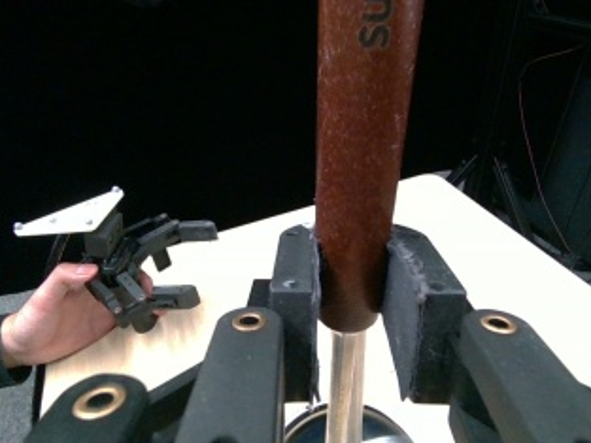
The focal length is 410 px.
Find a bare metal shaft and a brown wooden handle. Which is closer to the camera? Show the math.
Bare metal shaft: at (344, 340), depth ≈ 10.7 cm
Brown wooden handle: at (369, 29), depth ≈ 7.0 cm
Compare the depths: 7.0 < 10.7
Closer to the camera: brown wooden handle
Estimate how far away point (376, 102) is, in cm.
7.6
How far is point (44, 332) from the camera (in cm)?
39.2
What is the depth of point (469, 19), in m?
1.079
